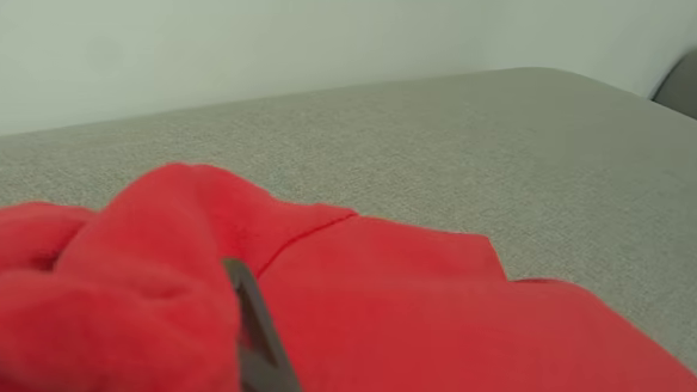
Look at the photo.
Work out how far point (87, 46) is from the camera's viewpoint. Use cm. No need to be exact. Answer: About 38 cm
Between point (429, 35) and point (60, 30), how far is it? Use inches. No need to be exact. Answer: About 15 in
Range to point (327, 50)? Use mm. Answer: About 551 mm
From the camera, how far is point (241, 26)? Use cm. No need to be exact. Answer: About 46 cm
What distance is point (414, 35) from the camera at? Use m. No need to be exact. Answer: About 0.63 m
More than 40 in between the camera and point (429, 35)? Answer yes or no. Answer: No
